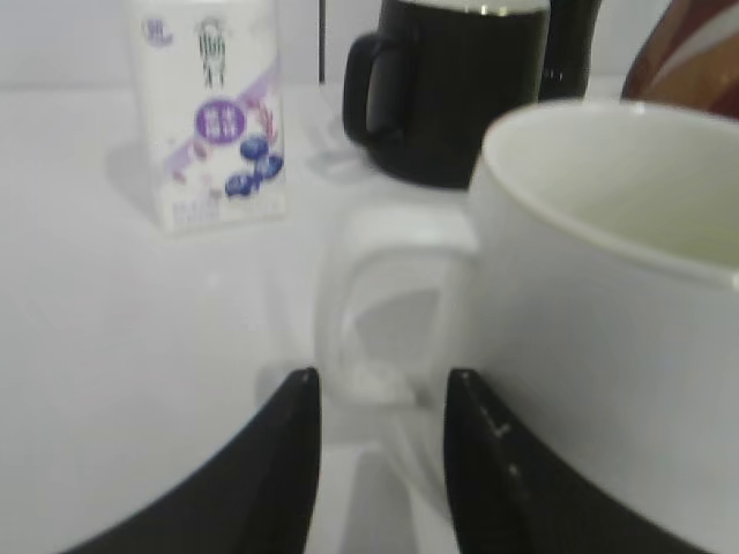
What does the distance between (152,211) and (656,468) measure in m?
0.216

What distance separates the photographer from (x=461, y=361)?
12.5 cm

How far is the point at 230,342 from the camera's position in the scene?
0.607 ft

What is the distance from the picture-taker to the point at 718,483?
3.83 inches

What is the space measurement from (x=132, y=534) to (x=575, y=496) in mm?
54

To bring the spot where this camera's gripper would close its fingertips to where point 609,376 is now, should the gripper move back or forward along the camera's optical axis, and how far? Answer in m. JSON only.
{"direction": "back", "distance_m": 0.025}

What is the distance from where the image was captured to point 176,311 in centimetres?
19.6

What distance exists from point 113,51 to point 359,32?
0.163 m

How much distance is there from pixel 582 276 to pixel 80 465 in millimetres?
130

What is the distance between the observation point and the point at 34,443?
0.491 feet

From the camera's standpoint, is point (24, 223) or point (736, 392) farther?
point (24, 223)

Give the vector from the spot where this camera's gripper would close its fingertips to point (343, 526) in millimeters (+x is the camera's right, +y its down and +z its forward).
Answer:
(-9, 29, 16)

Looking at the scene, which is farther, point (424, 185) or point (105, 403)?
point (424, 185)

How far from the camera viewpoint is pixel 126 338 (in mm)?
184

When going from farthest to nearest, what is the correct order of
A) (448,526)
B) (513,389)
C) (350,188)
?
1. (350,188)
2. (448,526)
3. (513,389)

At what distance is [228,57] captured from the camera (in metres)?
0.205

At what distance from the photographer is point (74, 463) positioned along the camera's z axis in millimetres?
146

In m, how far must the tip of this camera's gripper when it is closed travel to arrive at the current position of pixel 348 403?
0.049

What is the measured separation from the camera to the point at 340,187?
0.279 m

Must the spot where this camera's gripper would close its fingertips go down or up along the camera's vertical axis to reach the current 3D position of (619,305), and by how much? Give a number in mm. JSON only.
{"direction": "up", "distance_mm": 28}

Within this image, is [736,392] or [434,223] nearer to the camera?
[736,392]

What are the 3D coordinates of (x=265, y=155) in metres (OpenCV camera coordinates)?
(-0.043, -0.042, 0.231)

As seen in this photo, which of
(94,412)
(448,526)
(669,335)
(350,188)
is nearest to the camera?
(669,335)

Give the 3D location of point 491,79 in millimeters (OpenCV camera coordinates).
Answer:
(55, -81, 257)

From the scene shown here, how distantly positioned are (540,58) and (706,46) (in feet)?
0.285

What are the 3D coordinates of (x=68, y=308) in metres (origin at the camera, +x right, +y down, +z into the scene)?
(-0.102, 0.017, 0.194)

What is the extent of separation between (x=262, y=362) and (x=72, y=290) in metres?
0.078
